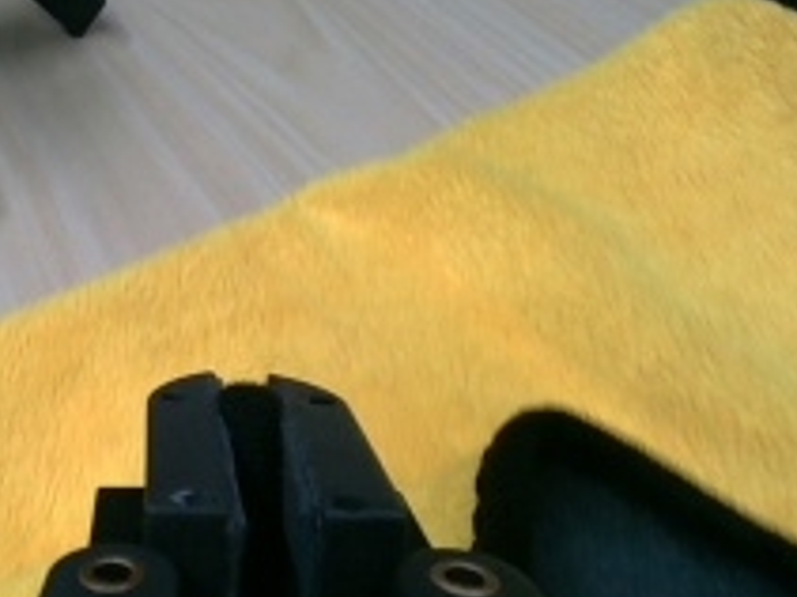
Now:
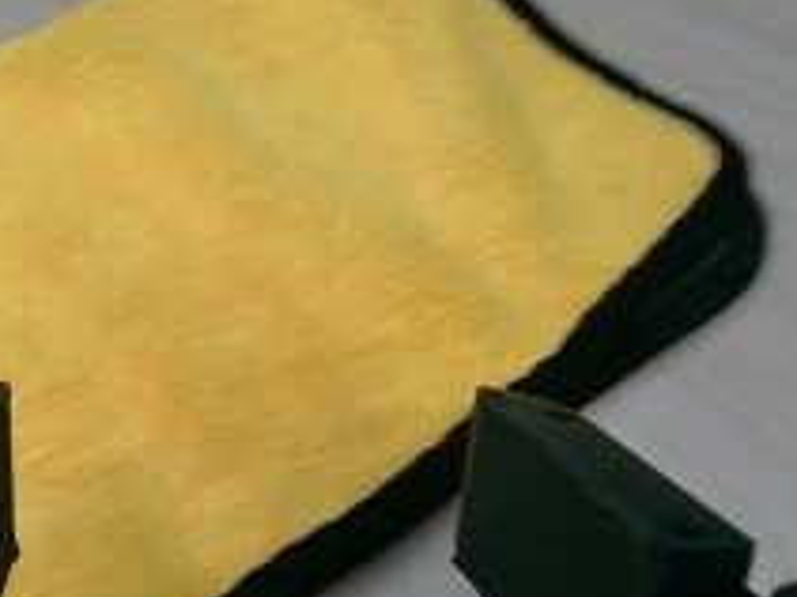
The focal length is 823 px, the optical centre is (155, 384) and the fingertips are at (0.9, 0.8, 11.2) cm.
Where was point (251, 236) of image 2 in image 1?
[681, 444]
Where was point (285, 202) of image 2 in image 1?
[727, 406]
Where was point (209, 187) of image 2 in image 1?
[620, 369]
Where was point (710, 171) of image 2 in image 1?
out of view
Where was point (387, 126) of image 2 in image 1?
out of view
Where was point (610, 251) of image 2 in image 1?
out of view
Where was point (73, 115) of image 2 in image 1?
[442, 254]
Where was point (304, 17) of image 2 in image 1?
[721, 163]
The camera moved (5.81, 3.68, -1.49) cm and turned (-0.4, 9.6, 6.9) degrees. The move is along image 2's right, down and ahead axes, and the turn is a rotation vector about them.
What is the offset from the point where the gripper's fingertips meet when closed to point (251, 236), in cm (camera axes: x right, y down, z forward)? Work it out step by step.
In image 1: (681, 444)
Lens distortion: small
With the camera's turn undone = (681, 444) rotated by (0.4, -9.6, -6.9) degrees = (507, 383)
Disparity in x = 507 − 251 = 256 px
Pixels from centre = 507 − 155 = 352 px
Depth = (focal length × move right − pixels from centre × move ahead) / disparity = (823 × 5.81 − 352 × (-1.49)) / 256 = (4781.63 − (-524.48)) / 256 = 5306.11 / 256 = 20.7 cm
Right of the camera = (x − centre x) × depth / focal length = (251 − 155) × 20.7 / 823 = 2.4 cm
Down from the camera = (y − centre y) × depth / focal length = (236 − 384) × 20.7 / 823 = -3.7 cm
From the fingertips = (right, down, depth) − fingertips = (2.4, -3.7, 20.7) − (0.9, 0.8, 11.2) = (1.5, -4.5, 9.5) cm
Between the fingers? no
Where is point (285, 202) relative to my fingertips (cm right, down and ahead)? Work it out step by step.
In image 1: (727, 406)
Lens distortion: small
With the camera's turn undone = (727, 406) rotated by (0.4, -9.6, -6.9) degrees = (541, 344)
Disparity in x = 541 − 285 = 256 px
Pixels from centre = 541 − 155 = 386 px
Depth = (focal length × move right − pixels from centre × move ahead) / disparity = (823 × 5.81 − 386 × (-1.49)) / 256 = (4781.63 − (-575.14)) / 256 = 5356.77 / 256 = 20.9 cm
Right of the camera = (x − centre x) × depth / focal length = (285 − 155) × 20.9 / 823 = 3.3 cm
Down from the camera = (y − centre y) × depth / focal length = (202 − 384) × 20.9 / 823 = -4.6 cm
From the fingertips = (right, down, depth) − fingertips = (3.3, -4.6, 20.9) − (0.9, 0.8, 11.2) = (2.4, -5.4, 9.7) cm
Between the fingers? no
